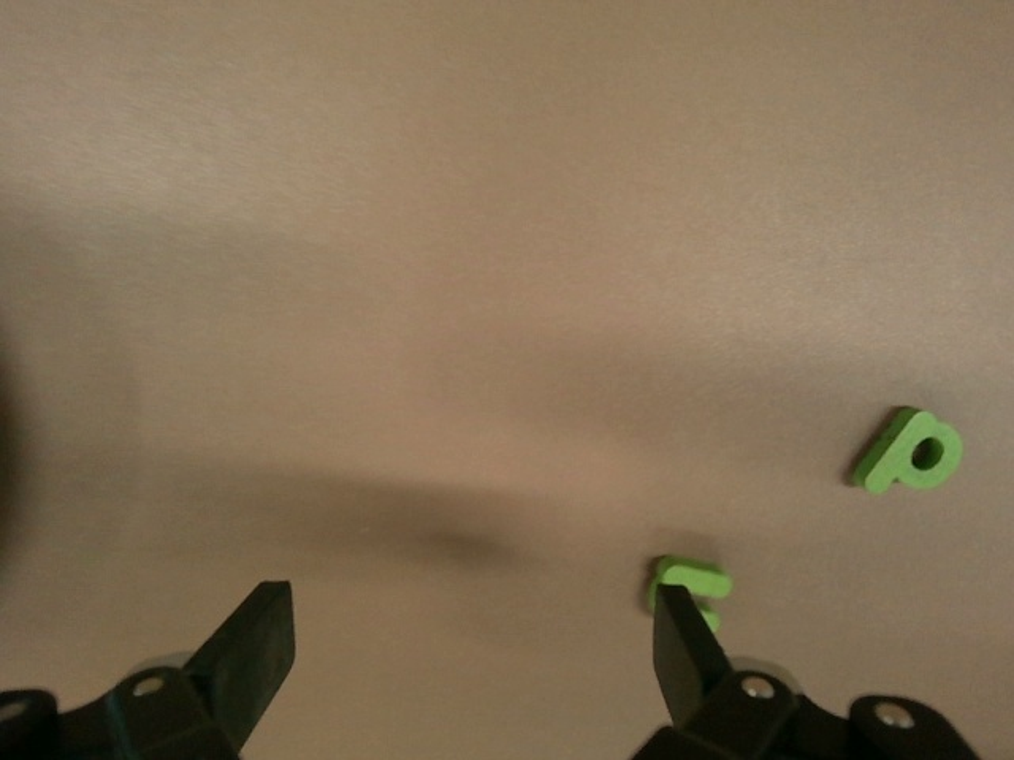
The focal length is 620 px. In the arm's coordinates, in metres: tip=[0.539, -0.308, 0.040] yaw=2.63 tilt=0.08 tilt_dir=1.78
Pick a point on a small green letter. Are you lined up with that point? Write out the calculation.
Small green letter: pixel (916, 452)
Where the gripper would land: (474, 551)
Gap right in the image ≈ 0.152 m
Gap up in the image ≈ 0.030 m
Image right, in the arm's axes = (cos(yaw), sin(yaw)) = (cos(2.63), sin(2.63)) = (-0.872, 0.490)
Image up, in the arm's axes = (-sin(yaw), cos(yaw)) = (-0.490, -0.872)
Move = gap right × image right + gap up × image up = 0.152 × (-0.872, 0.490) + 0.030 × (-0.490, -0.872) = (-0.147, 0.048) m
Goal = tip + move = (0.539, -0.308) + (-0.147, 0.048) = (0.392, -0.260) m
Length of the move = √((-0.147)² + 0.048²) = 0.155 m
Lined up (within 0.02 m)? 0.155 ≥ 0.02, so no
